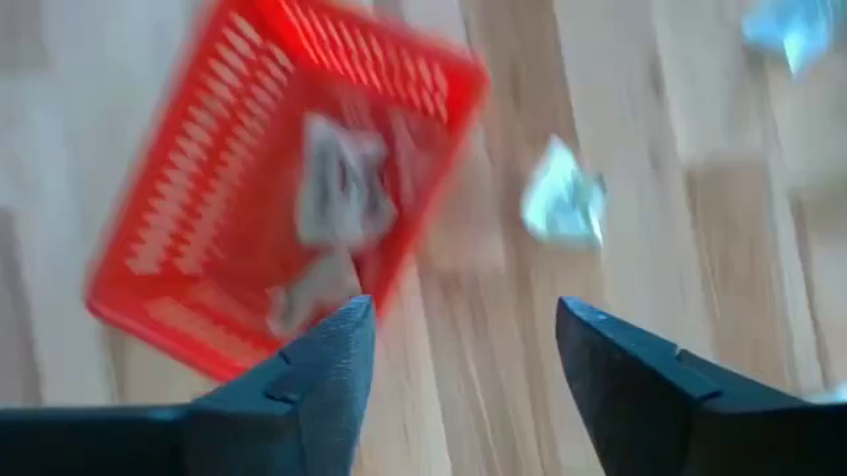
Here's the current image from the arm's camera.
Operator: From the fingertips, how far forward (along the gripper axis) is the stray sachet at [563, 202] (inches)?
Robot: 3.5 inches
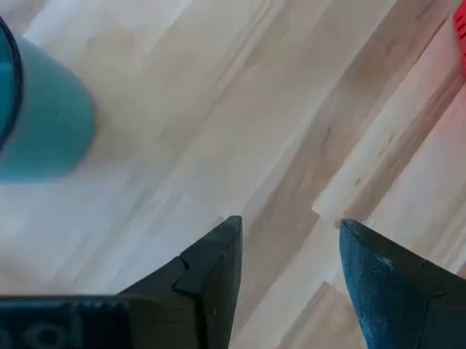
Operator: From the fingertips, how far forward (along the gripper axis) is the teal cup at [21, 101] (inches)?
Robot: 2.5 inches
